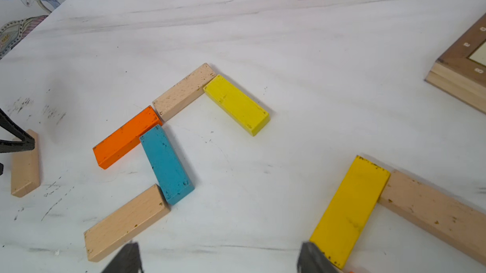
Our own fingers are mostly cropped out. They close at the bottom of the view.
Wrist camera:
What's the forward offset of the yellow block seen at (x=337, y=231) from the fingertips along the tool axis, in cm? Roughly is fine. approx. 9 centimeters
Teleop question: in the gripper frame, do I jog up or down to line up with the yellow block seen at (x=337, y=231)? down
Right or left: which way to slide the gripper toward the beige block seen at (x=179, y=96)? left
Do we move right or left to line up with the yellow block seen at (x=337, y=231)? right
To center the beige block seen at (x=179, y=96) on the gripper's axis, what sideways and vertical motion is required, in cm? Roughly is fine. 5 centimeters left / 5 centimeters down
